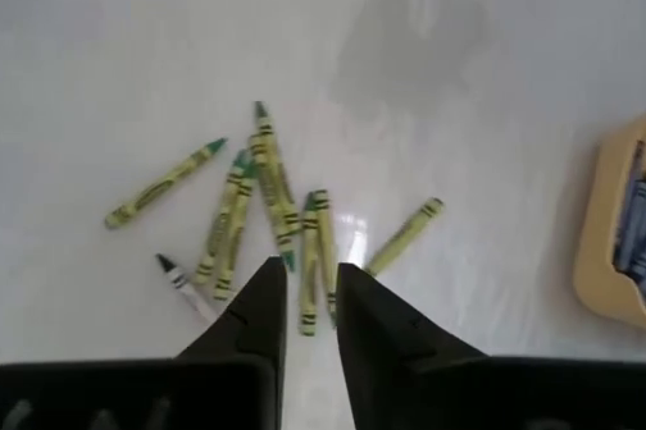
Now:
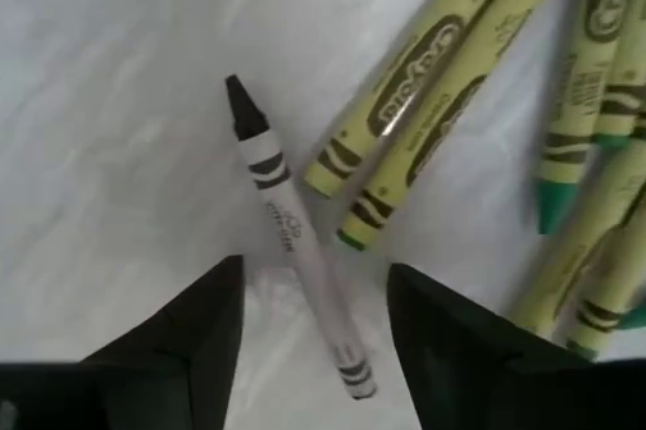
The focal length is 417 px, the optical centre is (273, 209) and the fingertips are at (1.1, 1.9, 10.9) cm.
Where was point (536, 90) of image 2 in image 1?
[267, 222]
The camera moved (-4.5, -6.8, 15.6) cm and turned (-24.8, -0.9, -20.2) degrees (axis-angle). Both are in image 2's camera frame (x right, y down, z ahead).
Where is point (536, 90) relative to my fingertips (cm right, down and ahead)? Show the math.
Match in image 1: (267, 222)
Lens distortion: small
With the camera's turn undone = (267, 222) rotated by (24.8, 0.9, 20.2) degrees = (303, 34)
Parallax in x = 303 − 536 = -233 px
Pixels from centre = 303 − 273 = 30 px
Depth = (focal length × move right − pixels from centre × move ahead) ÷ parallax = (417 × (-4.5) − 30 × 15.6) ÷ (-233) = (-1876.5 − 468) ÷ (-233) = -2344.5 ÷ (-233) = 10.1 cm
Right of the camera = (x − centre x) × depth ÷ focal length = (536 − 273) × 10.1 ÷ 417 = 6.4 cm
Down from the camera = (y − centre y) × depth ÷ focal length = (90 − 209) × 10.1 ÷ 417 = -2.9 cm
From the fingertips = (right, down, depth) − fingertips = (6.4, -2.9, 10.1) − (1.1, 1.9, 10.9) = (5.3, -4.8, -0.8) cm
Would closing now pinch that exact spot? no
